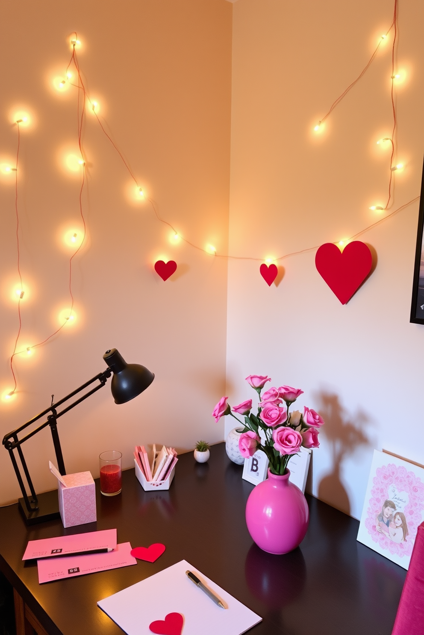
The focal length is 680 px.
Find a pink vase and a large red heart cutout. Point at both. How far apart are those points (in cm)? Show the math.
Pink vase: at (277, 514), depth ≈ 146.2 cm
Large red heart cutout: at (344, 267), depth ≈ 160.3 cm
Gap across the image ≈ 56.6 cm
Depth gap = 160.3 − 146.2 = 14.1 cm
Distance = √(gap across the image² + depth gap²) = √(56.6² + 14.1²) = 58.3 cm
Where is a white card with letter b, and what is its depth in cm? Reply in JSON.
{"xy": [262, 464], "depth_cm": 176.6}
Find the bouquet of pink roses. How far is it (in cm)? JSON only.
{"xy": [273, 424], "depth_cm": 148.4}
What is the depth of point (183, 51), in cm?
183.2
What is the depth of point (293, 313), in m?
1.77
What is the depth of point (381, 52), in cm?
151.0
